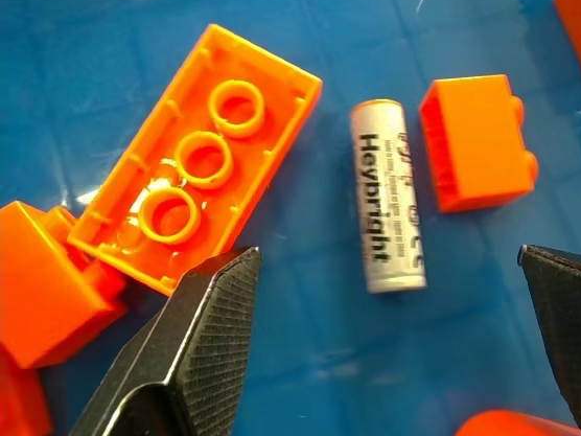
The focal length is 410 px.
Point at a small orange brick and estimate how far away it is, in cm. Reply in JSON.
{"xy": [475, 141], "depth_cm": 10.3}
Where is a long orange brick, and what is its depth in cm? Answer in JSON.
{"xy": [200, 173], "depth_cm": 10.3}
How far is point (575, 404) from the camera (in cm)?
7.8
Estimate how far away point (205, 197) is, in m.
0.101
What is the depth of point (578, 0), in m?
0.126
